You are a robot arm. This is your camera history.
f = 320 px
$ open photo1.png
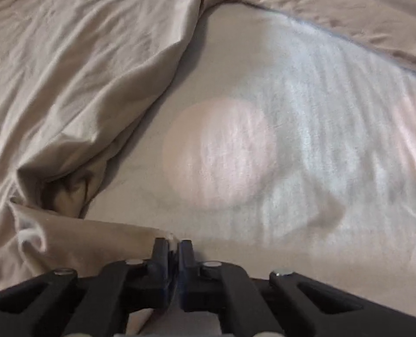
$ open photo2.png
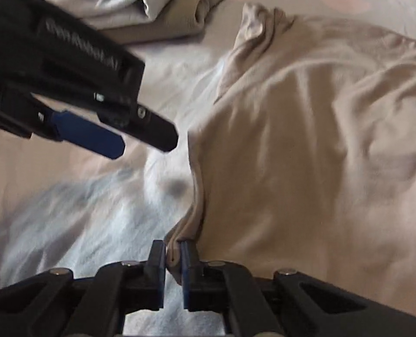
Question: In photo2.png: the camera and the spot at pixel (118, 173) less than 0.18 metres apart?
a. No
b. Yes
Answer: a

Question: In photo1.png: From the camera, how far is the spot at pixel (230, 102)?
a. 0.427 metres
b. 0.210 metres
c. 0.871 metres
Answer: b

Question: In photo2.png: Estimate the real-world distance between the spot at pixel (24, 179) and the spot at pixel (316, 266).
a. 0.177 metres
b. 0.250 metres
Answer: b

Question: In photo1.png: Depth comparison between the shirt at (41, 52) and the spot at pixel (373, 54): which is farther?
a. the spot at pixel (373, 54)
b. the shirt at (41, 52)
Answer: b

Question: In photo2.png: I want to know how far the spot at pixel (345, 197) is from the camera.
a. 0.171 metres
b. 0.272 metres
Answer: a

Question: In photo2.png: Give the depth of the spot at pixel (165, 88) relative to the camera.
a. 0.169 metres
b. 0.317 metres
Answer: b

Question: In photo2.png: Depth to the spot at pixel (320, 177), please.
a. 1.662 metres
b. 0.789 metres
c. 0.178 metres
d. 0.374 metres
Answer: c

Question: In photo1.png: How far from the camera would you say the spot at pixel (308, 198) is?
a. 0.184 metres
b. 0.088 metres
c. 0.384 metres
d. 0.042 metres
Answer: a

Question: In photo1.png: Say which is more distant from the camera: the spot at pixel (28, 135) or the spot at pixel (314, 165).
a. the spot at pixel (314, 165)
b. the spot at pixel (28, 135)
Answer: b

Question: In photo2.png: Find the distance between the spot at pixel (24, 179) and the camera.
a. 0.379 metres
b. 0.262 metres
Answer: b

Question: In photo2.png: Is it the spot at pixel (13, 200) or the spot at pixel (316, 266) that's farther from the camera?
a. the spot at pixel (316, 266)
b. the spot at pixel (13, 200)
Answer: b

